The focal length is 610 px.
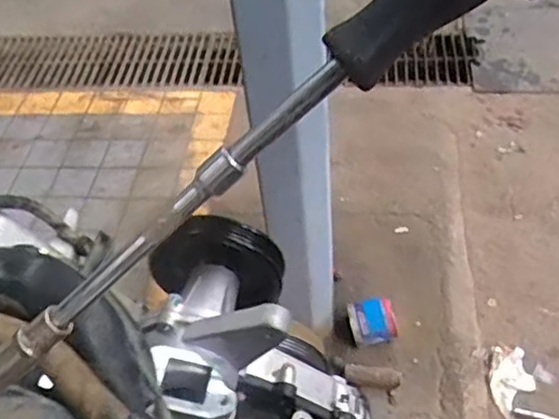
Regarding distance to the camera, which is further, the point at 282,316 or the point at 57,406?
the point at 282,316

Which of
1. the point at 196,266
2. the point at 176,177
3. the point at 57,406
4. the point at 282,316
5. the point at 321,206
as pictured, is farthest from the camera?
the point at 176,177

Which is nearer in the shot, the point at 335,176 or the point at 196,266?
the point at 196,266

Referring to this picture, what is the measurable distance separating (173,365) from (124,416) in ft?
0.389

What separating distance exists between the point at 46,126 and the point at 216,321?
2.373 meters

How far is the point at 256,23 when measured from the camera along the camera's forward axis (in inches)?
42.50

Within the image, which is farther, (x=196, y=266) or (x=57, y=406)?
(x=196, y=266)

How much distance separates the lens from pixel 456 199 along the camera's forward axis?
2.049 m

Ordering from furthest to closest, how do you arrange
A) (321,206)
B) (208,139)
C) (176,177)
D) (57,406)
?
1. (208,139)
2. (176,177)
3. (321,206)
4. (57,406)

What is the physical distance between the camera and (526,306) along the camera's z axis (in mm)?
1779

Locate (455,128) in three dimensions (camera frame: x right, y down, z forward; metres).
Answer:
(0.655, -0.302, 2.278)

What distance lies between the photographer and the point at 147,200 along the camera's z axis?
219.5cm

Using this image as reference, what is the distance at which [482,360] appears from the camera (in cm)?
166.1

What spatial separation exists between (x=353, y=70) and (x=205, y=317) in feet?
0.897

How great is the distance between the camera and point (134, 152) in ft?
8.064

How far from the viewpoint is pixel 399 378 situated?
1.623 metres

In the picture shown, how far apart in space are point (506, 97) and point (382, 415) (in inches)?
55.41

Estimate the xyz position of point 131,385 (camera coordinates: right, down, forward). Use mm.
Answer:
(-74, 88, 305)

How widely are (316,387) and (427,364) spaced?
1.212 m

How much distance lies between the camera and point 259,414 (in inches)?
19.74

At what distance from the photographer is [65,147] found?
2480mm

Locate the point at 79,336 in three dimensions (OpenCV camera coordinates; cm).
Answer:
(-9.9, 6.3, 30.2)

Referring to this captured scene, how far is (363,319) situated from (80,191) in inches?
49.22
